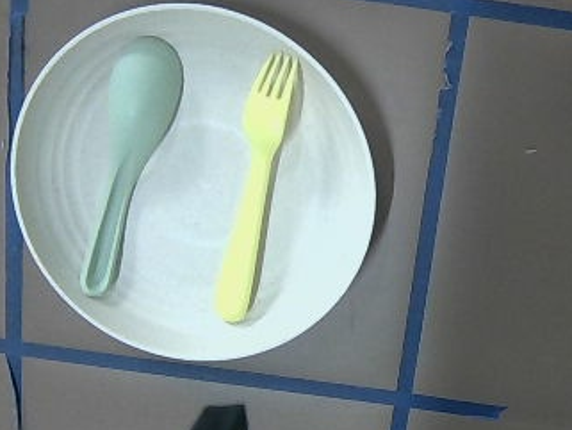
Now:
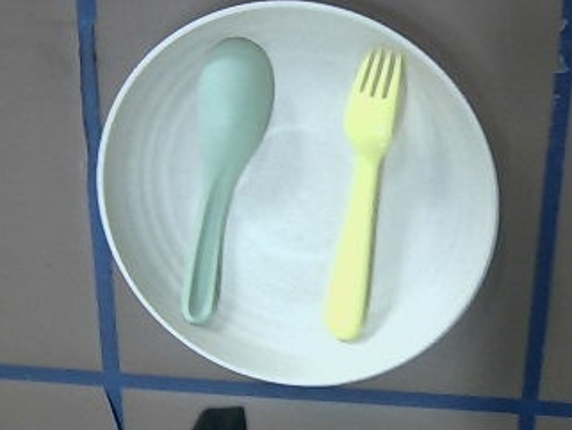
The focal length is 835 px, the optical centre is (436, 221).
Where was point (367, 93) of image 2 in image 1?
[264, 94]
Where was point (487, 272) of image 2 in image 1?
[364, 266]
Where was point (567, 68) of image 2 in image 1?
[451, 86]
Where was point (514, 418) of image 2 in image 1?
[388, 409]
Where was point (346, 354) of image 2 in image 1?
[232, 335]
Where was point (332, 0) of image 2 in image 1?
[239, 8]
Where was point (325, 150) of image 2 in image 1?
[226, 145]
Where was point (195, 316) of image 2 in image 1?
[92, 290]
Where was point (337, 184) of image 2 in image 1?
[236, 177]
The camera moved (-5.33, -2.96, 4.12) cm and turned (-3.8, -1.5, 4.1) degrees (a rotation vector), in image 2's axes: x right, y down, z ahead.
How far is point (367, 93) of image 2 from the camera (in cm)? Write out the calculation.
Match in image 1: (264, 94)
Lens distortion: small
Corrected for the turn = (264, 94) rotated by (3.8, 1.5, -4.1) degrees = (274, 50)
Shift in x = 274 - 367 = -93 px
Pixels from centre = 274 - 436 = -162 px
Depth = (focal length × move right - pixels from centre × move ahead) / shift = (835 × (-5.33) - (-162) × 4.12) / (-93) = (-4450.55 - (-667.44)) / (-93) = -3783.11 / (-93) = 40.7 cm
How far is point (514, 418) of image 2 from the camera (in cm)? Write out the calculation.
Match in image 1: (388, 409)
Lens distortion: small
Corrected for the turn = (388, 409) rotated by (3.8, 1.5, -4.1) degrees = (422, 354)
Shift in x = 422 - 514 = -92 px
Pixels from centre = 422 - 436 = -14 px
Depth = (focal length × move right - pixels from centre × move ahead) / shift = (835 × (-5.33) - (-14) × 4.12) / (-92) = (-4450.55 - (-57.68)) / (-92) = -4392.87 / (-92) = 47.7 cm
